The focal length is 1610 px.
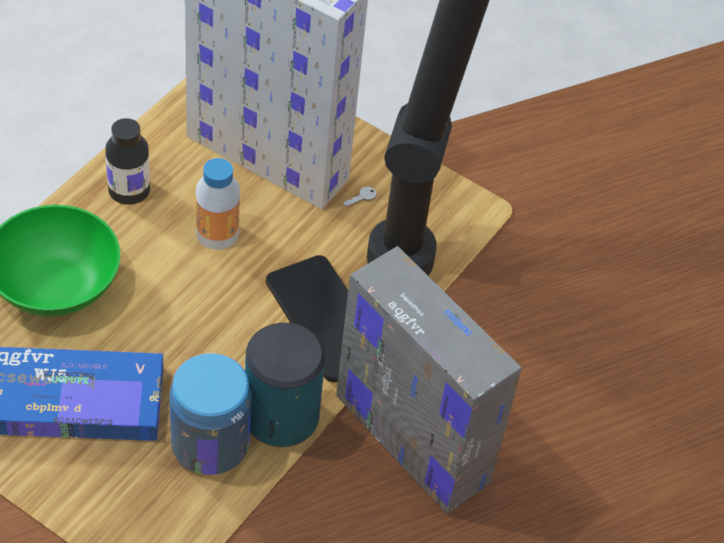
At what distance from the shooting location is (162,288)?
1657mm

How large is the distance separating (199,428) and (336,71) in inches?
14.98

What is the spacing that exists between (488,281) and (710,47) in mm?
476

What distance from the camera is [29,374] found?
154.9 cm

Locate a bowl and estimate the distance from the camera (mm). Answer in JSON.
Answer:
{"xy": [56, 259], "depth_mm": 1665}

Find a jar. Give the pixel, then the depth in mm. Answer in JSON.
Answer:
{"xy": [210, 414], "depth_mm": 1444}

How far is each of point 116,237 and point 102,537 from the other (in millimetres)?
321

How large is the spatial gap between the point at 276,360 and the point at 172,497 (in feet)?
0.54

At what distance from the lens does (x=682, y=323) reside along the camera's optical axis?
168.4 cm

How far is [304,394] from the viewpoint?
1483 millimetres

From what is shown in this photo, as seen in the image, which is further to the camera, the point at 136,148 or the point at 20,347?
the point at 136,148

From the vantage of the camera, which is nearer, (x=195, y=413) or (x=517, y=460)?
(x=195, y=413)

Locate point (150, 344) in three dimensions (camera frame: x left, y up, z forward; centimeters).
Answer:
(21.2, -7.3, 161.3)

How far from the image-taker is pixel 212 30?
1637mm

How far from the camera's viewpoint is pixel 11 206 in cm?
270.3

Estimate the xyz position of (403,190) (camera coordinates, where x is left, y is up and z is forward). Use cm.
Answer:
(-4.1, 8.0, 158.5)

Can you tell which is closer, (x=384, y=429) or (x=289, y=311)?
(x=384, y=429)

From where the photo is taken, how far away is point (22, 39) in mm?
2949

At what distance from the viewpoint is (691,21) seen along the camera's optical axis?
312.0cm
